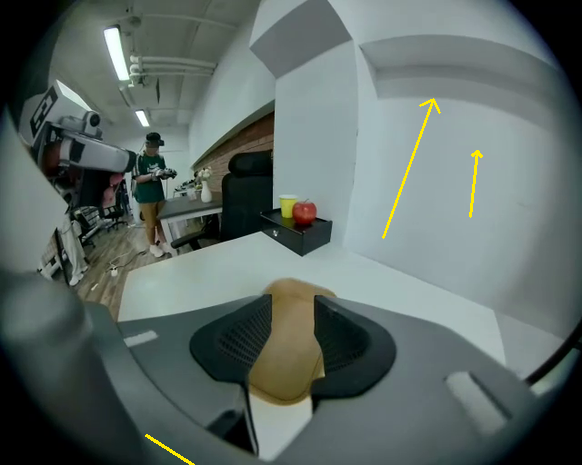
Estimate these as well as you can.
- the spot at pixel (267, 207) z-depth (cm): 87.1
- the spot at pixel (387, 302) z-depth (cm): 23.5
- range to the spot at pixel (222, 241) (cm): 96.9
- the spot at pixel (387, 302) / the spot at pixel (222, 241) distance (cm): 104.0
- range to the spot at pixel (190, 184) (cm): 259.8
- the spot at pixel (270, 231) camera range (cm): 48.9
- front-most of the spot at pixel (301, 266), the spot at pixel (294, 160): spot at pixel (301, 266)
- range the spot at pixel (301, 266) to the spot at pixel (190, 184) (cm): 341.8
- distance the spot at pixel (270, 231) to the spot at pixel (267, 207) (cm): 41.7
